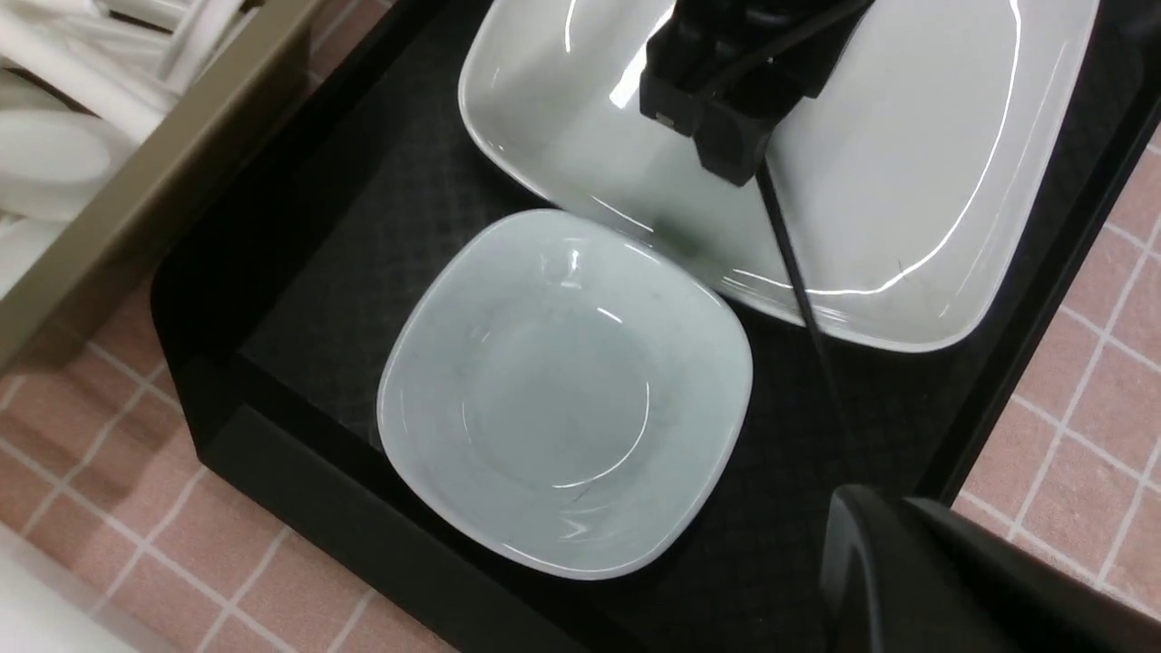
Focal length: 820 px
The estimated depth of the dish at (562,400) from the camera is 325 millimetres.
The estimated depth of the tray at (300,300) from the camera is 332 millimetres.
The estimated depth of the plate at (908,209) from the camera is 356 millimetres.
